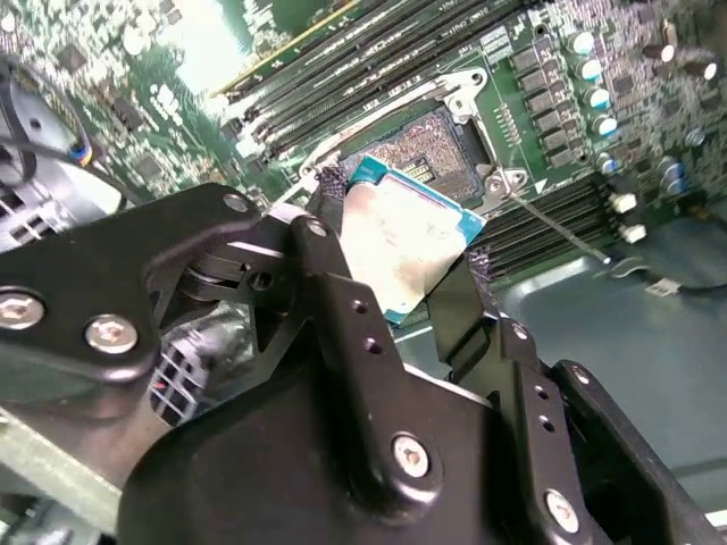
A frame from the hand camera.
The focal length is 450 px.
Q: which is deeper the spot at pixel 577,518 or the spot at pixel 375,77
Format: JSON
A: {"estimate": "spot at pixel 375,77"}
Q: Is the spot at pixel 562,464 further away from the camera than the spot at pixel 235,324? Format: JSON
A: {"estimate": false}
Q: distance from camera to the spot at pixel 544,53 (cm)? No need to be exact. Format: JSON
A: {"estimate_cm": 20}
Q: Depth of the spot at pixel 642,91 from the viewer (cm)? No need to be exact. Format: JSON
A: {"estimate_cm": 21}
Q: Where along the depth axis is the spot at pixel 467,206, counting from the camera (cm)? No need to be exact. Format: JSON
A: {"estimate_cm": 24}
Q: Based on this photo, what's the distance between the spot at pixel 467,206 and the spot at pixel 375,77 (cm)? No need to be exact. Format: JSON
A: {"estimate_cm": 8}
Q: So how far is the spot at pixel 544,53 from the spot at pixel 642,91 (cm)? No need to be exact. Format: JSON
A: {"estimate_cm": 5}
